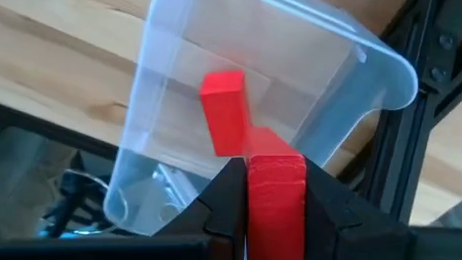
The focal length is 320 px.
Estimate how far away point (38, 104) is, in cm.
28.0
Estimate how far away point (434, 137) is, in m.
0.275
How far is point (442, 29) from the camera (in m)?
0.179
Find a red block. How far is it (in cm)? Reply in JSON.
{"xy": [223, 90], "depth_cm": 22.4}
